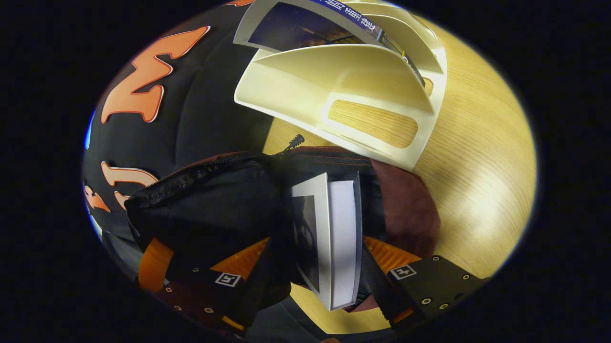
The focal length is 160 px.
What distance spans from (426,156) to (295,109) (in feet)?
0.748

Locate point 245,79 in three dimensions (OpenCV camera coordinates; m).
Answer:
(-0.095, -0.171, 0.180)

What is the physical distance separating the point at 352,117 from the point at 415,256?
236 mm

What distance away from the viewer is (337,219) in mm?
97

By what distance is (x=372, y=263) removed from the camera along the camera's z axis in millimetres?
83

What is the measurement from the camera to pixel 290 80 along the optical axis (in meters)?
0.217

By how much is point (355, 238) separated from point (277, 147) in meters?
0.478

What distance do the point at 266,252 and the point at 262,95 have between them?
246 millimetres

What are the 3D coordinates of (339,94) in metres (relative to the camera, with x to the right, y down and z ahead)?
(0.064, -0.177, 0.249)

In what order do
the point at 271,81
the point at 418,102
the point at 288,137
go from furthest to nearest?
the point at 288,137 → the point at 271,81 → the point at 418,102

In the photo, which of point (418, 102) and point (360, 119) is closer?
point (418, 102)

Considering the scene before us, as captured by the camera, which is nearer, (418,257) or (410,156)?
(418,257)

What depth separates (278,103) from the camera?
0.230 m

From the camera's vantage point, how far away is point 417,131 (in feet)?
0.515

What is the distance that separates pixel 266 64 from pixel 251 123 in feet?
1.133

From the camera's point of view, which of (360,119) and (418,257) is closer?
(418,257)

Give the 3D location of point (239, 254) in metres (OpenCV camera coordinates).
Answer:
(-0.055, 0.074, 0.102)

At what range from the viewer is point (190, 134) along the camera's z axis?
13.33 inches

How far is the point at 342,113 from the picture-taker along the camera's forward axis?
9.64 inches

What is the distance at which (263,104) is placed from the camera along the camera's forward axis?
0.217 m

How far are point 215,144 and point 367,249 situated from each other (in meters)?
0.536

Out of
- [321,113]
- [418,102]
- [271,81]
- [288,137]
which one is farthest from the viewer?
[288,137]

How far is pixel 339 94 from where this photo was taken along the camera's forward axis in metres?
0.250
